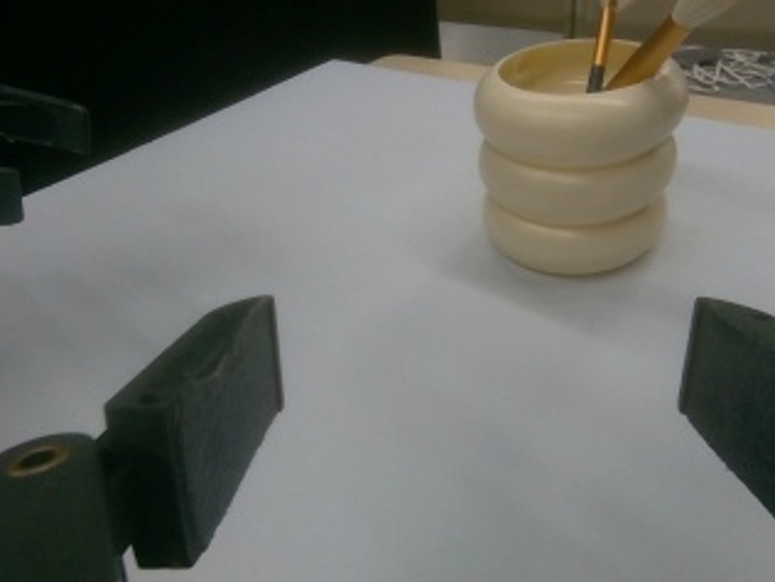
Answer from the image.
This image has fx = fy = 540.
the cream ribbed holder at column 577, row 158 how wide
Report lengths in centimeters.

Maybe 9.3 centimeters.

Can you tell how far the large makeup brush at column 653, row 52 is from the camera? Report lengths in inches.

Roughly 9.1 inches.

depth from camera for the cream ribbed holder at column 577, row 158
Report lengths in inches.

9.6 inches from the camera.

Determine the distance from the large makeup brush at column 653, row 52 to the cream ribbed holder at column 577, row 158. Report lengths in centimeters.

roughly 5.4 centimeters

